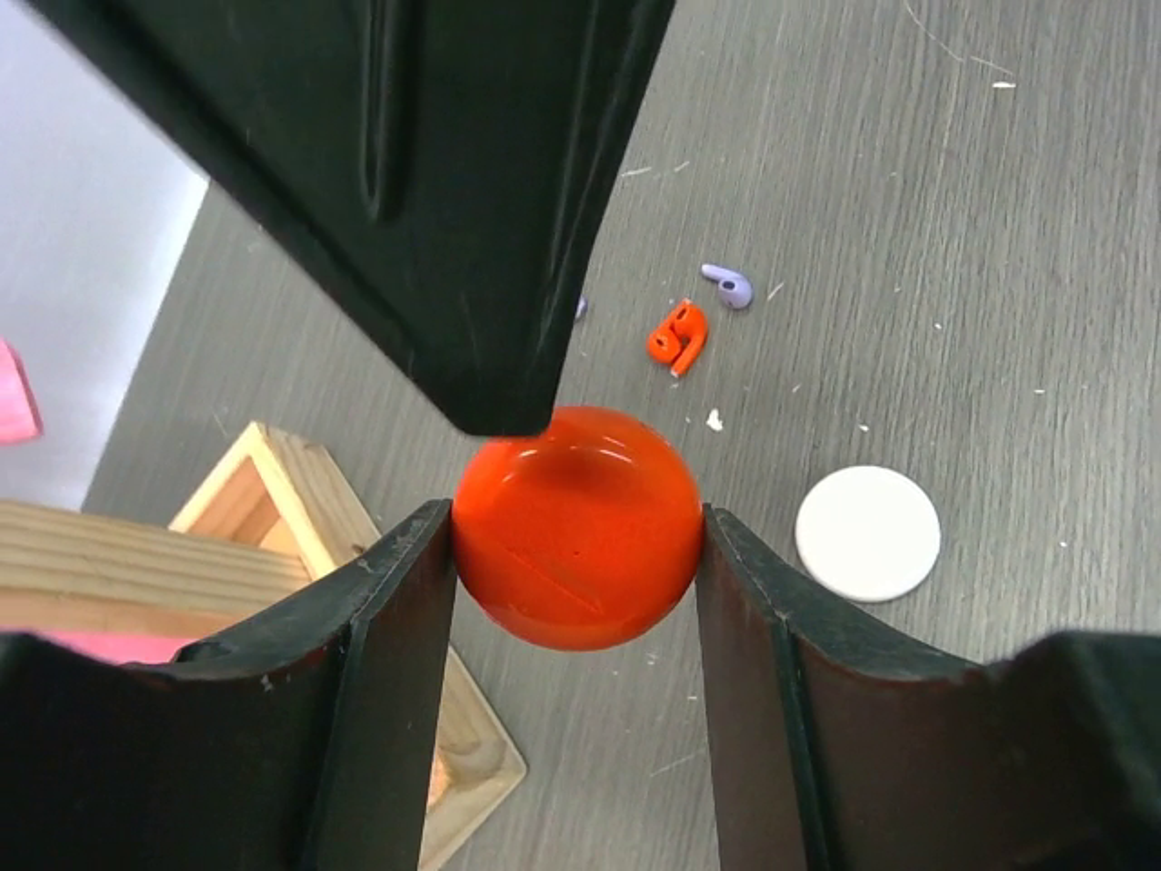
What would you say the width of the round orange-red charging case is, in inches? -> In reality, the round orange-red charging case is 1.8 inches wide.
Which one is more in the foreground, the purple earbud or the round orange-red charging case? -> For the purple earbud versus the round orange-red charging case, closer to the camera is the round orange-red charging case.
